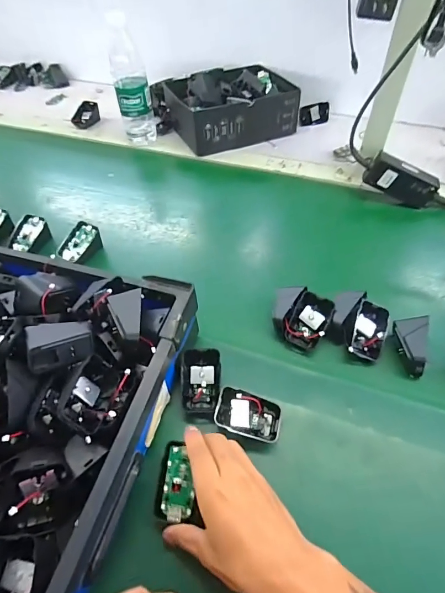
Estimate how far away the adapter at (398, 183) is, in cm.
61.1
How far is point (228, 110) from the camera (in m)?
0.737
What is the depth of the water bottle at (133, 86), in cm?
71.0
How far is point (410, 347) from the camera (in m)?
0.423
